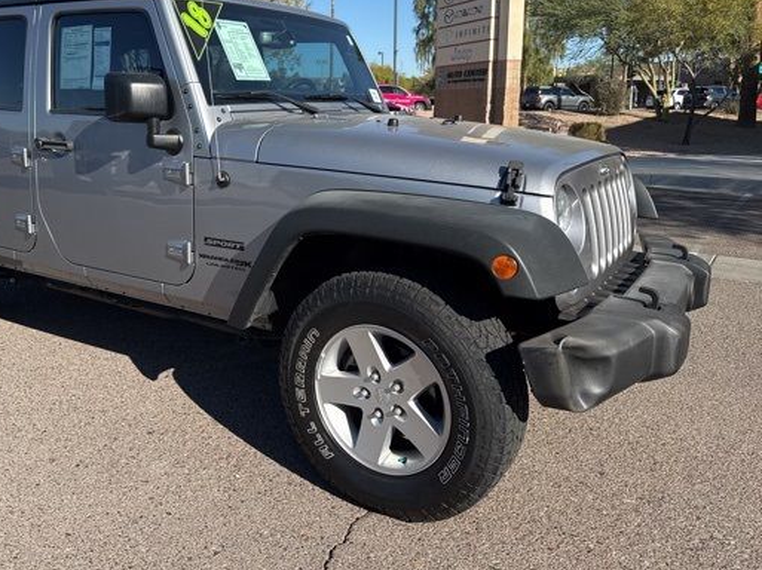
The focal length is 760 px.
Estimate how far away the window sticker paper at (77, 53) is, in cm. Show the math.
Opposite edges: (76, 25), (75, 89)
Physical span ≈ 31.1 cm
Span in pixels = √((76 − 75)² + (89 − 25)²) = 64 px
Depth = focal length × physical span / span in pixels = 760 × 31.1 / 64 = 369.3 cm
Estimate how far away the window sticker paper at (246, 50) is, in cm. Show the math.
Opposite edges: (228, 20), (254, 81)
Physical span ≈ 30.9 cm
Span in pixels = √((254 − 228)² + (81 − 20)²) = 66 px
Depth = focal length × physical span / span in pixels = 760 × 30.9 / 66 = 355.8 cm
